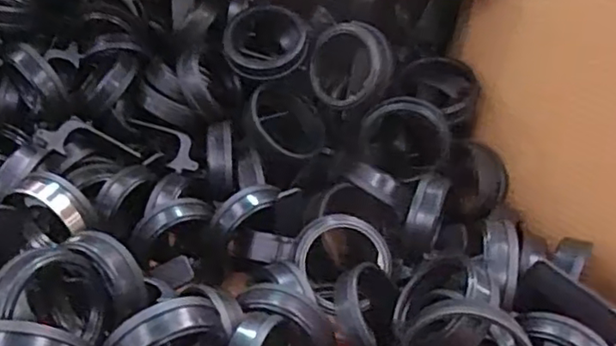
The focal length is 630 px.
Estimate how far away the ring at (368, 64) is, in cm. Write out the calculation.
Opposite edges: (350, 21), (350, 108)
Actual size ≈ 7.1 cm
Size in pixels = 108 - 21 = 87 px
Depth = focal length * actual size / size in pixels = 630 * 7.1 / 87 = 51.4 cm
